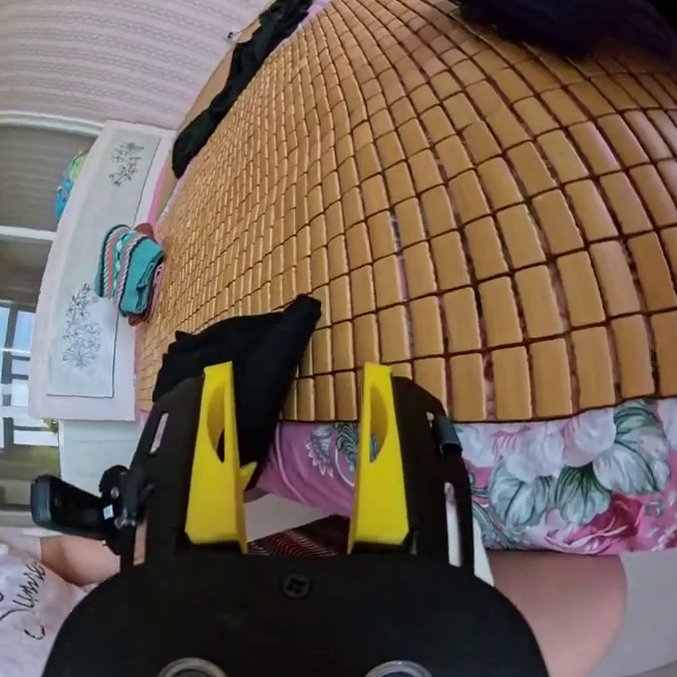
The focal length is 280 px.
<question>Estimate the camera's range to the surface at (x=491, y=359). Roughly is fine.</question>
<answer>approximately 14 cm</answer>
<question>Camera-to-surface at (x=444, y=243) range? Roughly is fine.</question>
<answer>approximately 16 cm</answer>
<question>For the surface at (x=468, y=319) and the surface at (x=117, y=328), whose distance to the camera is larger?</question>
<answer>the surface at (x=117, y=328)</answer>
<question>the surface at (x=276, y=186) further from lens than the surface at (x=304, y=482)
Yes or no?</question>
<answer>yes</answer>
